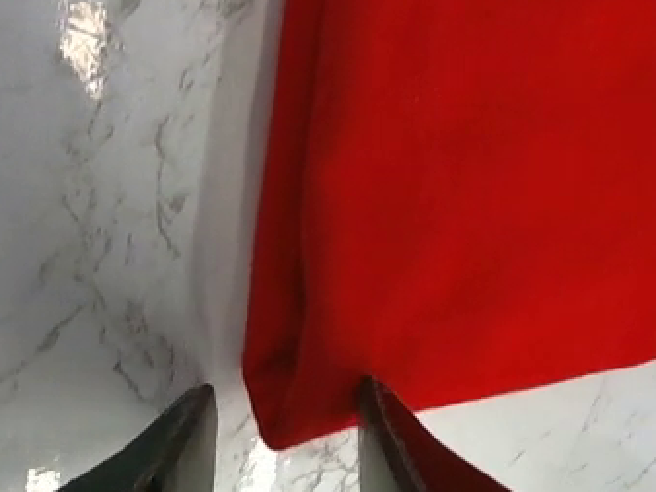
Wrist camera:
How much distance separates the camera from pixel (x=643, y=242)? 19.5 centimeters.
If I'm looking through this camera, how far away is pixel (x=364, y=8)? 12.6 centimeters.
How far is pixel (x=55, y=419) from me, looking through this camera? 13.2 centimeters.
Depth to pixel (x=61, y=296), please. 12.4 centimeters.
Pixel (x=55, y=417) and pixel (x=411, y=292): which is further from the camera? Pixel (x=411, y=292).
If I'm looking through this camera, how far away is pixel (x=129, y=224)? 12.5 centimeters.
